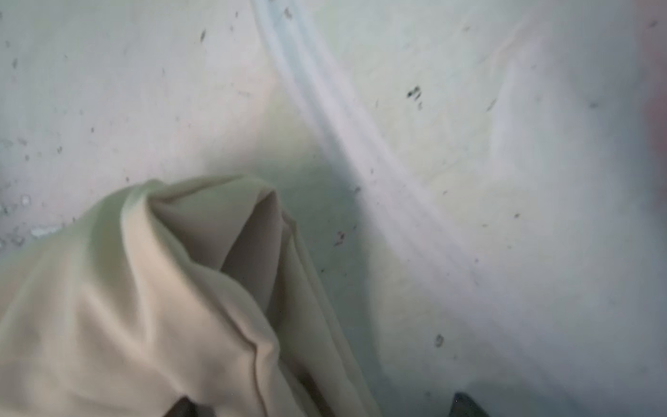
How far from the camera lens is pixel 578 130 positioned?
0.102m

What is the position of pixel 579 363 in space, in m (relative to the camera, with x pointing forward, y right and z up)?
(0.095, 0.070, -0.042)

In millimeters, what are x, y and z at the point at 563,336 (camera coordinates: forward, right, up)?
(97, 67, -35)

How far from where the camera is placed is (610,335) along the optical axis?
9.5cm

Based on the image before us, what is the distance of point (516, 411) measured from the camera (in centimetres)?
9.6

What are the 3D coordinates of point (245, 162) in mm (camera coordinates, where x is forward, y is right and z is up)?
(117, -32, 15)

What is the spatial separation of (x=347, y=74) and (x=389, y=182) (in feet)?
0.126

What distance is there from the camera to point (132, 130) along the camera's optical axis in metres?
0.126

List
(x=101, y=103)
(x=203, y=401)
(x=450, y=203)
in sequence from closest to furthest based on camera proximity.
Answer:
1. (x=203, y=401)
2. (x=450, y=203)
3. (x=101, y=103)

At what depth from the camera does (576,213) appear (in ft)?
0.327

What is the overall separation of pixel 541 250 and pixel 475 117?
0.140 ft

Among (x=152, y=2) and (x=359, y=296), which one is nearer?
(x=359, y=296)

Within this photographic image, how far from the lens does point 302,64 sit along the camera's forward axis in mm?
118

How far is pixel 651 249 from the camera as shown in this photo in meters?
0.096

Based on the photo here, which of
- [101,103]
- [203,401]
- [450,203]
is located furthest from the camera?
[101,103]

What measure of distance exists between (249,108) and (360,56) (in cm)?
4.3

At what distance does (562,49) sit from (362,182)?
71 millimetres

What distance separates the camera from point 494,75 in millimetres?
107

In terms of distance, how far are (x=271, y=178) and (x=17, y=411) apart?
10.5 cm

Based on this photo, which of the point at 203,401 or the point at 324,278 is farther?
the point at 324,278

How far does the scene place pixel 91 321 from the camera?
84mm

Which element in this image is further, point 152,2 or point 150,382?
point 152,2
